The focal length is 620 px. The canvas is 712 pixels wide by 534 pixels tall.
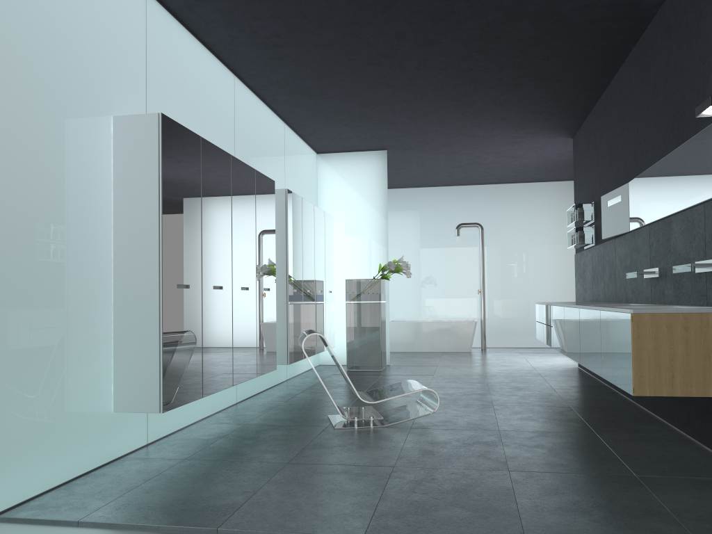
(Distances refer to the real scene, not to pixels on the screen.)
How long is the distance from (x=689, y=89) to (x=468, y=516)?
3.84 metres

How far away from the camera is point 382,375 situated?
372 inches

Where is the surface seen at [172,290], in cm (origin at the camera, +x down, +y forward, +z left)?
(7, 468, 139)

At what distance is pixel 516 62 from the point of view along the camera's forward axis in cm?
687

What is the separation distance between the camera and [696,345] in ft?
12.8

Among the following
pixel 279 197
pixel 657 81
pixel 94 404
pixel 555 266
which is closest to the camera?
pixel 94 404

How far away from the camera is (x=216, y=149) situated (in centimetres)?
556

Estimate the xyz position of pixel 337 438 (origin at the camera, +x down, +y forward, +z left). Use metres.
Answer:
(1.33, 5.19, 0.16)

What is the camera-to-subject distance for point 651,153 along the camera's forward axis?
19.6ft

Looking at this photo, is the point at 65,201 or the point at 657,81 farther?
the point at 657,81

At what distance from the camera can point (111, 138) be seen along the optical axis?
4.61 m

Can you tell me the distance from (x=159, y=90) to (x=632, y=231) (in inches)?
196

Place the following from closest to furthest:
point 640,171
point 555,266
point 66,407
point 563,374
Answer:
1. point 66,407
2. point 640,171
3. point 563,374
4. point 555,266

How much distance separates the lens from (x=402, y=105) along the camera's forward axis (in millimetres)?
8358

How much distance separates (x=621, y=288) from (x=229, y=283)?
176 inches

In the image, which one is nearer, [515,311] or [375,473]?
[375,473]

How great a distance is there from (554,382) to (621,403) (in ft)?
5.52

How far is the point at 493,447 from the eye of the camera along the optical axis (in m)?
4.82

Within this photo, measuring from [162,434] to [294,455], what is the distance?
4.45 ft

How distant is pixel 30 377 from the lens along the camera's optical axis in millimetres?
3716

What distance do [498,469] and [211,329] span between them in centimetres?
266

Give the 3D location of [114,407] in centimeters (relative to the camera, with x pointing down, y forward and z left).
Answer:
(94, 456, 179)

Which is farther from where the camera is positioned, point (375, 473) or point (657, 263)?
point (657, 263)
